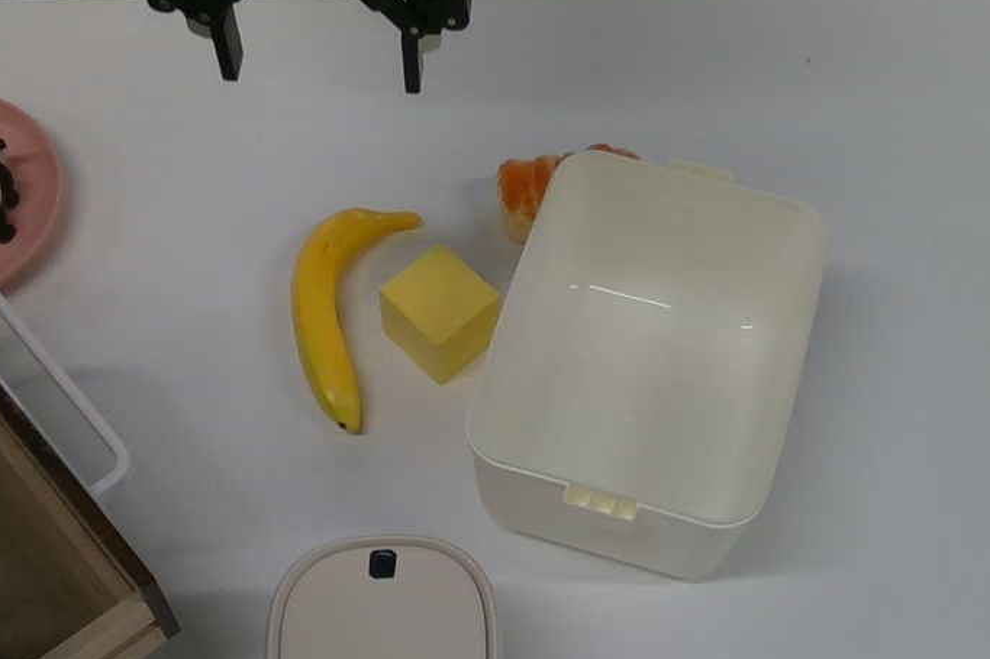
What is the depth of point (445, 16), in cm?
60.5
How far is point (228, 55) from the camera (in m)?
0.640
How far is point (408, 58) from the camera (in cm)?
63.1
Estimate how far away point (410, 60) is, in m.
0.632
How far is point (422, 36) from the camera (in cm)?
61.7
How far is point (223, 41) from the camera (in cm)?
63.0
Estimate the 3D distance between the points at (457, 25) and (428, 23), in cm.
1.6
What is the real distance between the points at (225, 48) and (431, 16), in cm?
10.6
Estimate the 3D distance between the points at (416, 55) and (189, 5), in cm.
11.0
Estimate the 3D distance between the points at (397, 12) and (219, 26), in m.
0.089
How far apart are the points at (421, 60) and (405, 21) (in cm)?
3.0
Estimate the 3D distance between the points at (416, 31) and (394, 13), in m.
0.013
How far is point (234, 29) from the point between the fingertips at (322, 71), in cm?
4.7
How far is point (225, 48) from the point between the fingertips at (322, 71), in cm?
5.0
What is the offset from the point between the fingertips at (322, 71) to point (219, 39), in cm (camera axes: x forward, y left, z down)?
-2.8, 4.6, -0.7
